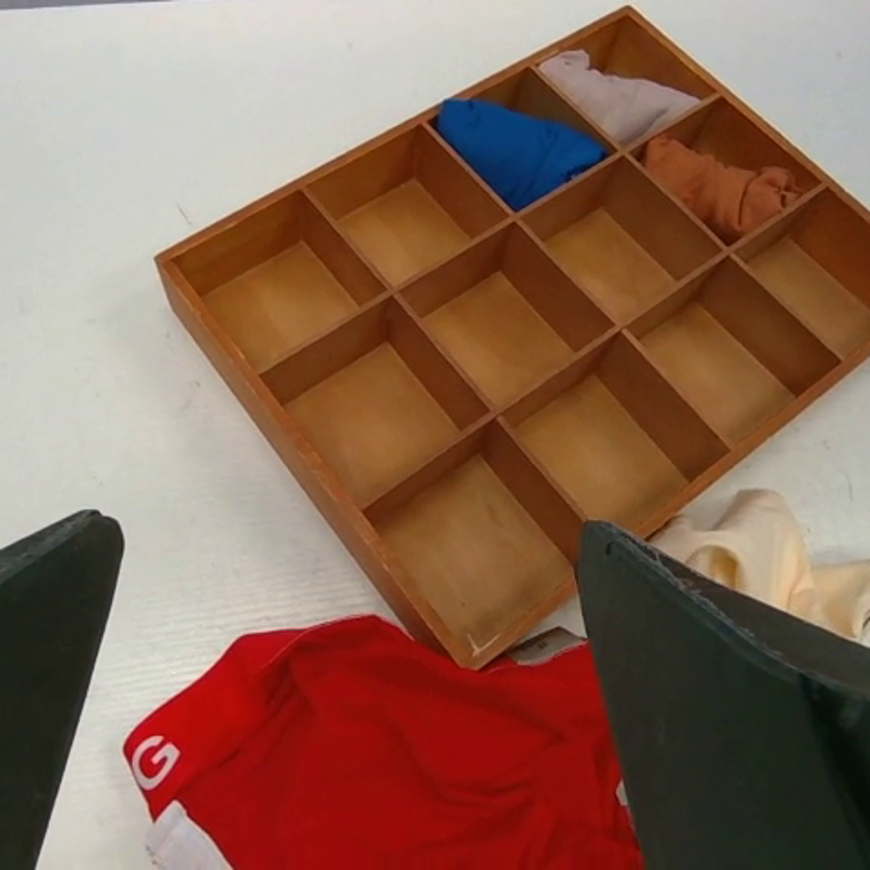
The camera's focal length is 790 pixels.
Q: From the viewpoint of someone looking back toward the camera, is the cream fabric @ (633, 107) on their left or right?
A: Left.
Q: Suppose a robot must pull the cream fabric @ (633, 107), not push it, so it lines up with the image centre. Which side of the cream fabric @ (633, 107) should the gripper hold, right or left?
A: Left.
